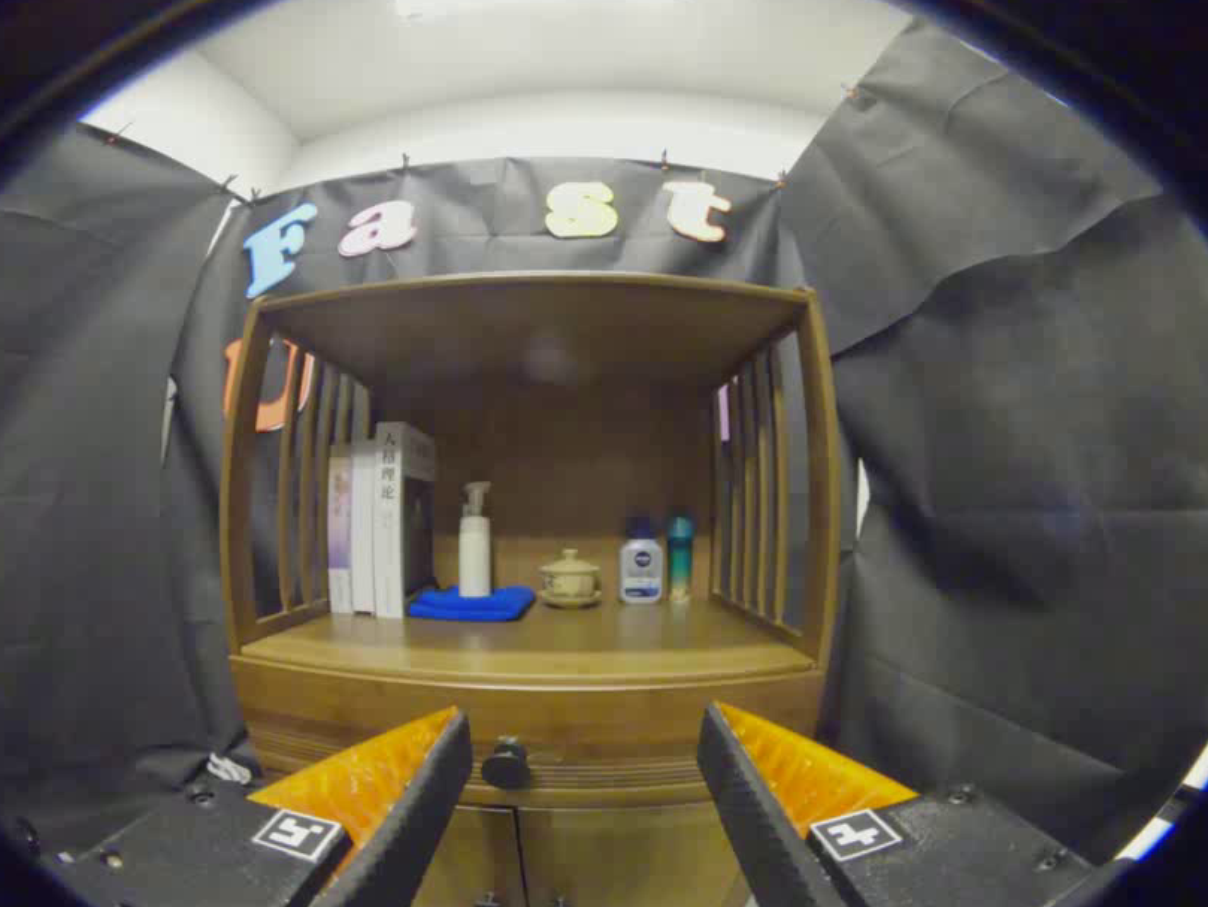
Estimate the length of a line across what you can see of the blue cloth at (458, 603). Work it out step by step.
True span ≈ 15.5 cm
Edges: (409, 603), (532, 603)
Apparent span = 532 − 409 = 123 px
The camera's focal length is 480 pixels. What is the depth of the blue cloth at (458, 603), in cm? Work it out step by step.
Distance = focal length × true span / apparent span = 480 × 15.5 / 123 = 60.5 cm
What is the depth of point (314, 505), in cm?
53.0
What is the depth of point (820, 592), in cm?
37.8
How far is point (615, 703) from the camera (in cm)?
35.8
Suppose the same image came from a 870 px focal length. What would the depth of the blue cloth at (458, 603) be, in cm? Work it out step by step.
Distance = focal length × true span / apparent span = 870 × 15.5 / 123 = 109.6 cm
